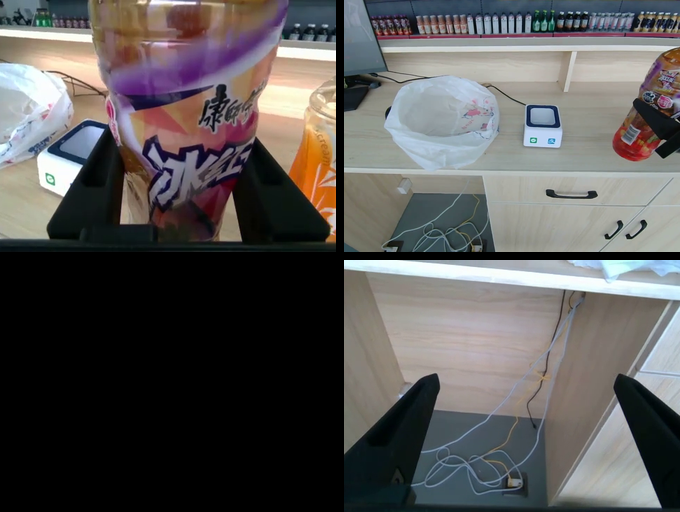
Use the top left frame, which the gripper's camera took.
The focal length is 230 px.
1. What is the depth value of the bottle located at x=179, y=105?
Close to 6.7 centimeters.
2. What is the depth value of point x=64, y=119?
Close to 45.1 centimeters.
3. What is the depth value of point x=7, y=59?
Close to 83.8 centimeters.
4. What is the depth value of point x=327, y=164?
Close to 21.2 centimeters.
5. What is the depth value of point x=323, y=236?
Close to 6.6 centimeters.
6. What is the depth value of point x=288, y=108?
Close to 55.0 centimeters.
